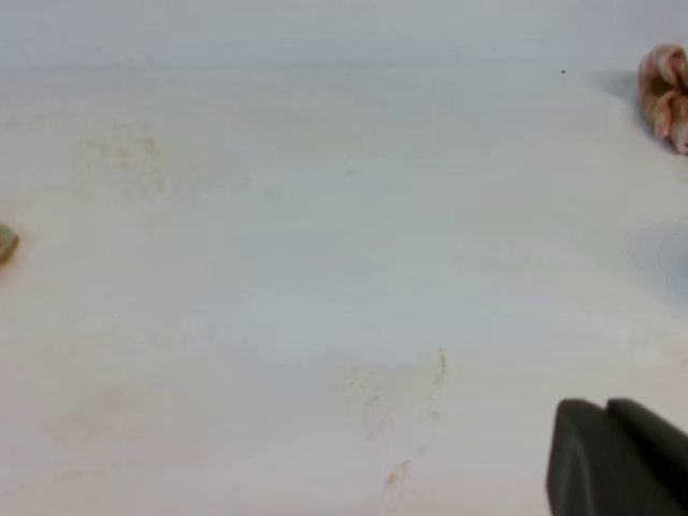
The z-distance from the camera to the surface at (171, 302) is 34cm.
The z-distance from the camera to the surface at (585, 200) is 42cm.
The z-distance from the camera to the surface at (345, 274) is 36cm.
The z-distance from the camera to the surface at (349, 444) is 28cm.
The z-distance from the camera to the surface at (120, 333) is 32cm.
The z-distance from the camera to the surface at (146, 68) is 54cm.
